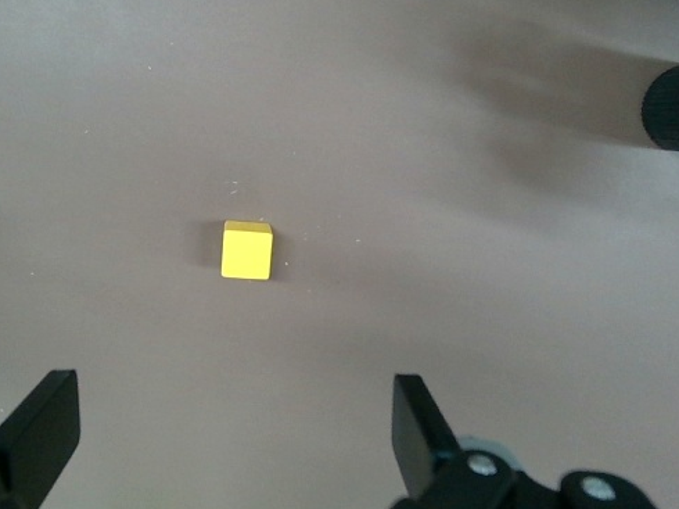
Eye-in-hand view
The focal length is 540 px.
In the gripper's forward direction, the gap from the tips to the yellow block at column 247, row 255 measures 0.38 metres.
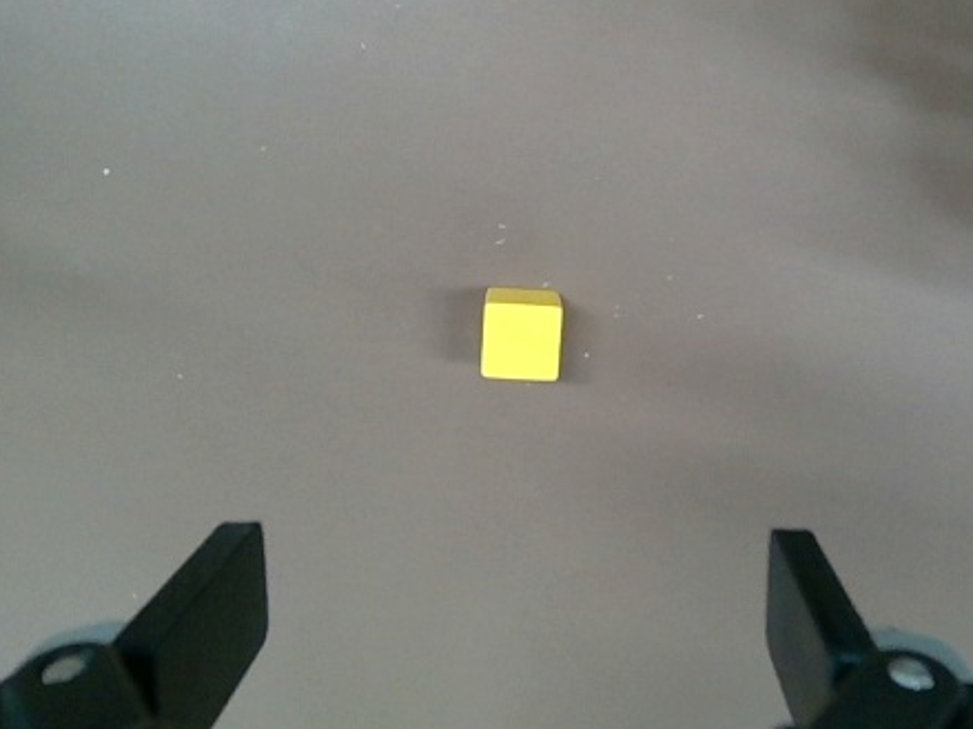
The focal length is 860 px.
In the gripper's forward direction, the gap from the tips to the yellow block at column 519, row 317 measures 0.38 metres.
